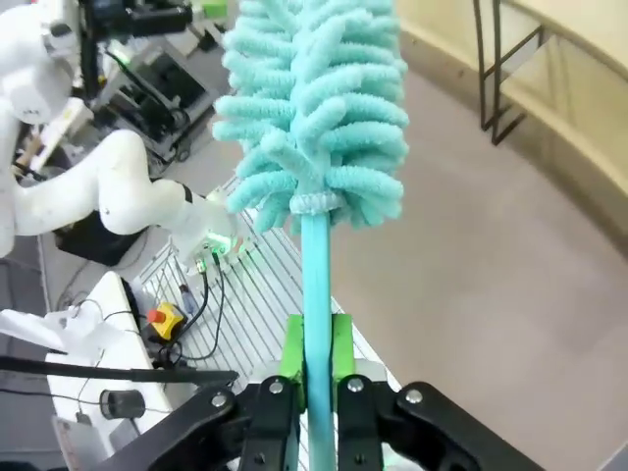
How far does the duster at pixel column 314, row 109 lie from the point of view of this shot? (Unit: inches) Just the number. 4.5
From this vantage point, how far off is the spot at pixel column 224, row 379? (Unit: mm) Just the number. 677
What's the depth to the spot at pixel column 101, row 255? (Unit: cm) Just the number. 217.4
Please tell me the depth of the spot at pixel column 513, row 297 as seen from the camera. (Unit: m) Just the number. 0.507
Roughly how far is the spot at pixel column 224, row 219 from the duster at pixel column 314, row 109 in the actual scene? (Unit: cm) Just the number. 83.7
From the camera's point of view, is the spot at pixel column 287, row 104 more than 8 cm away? Yes
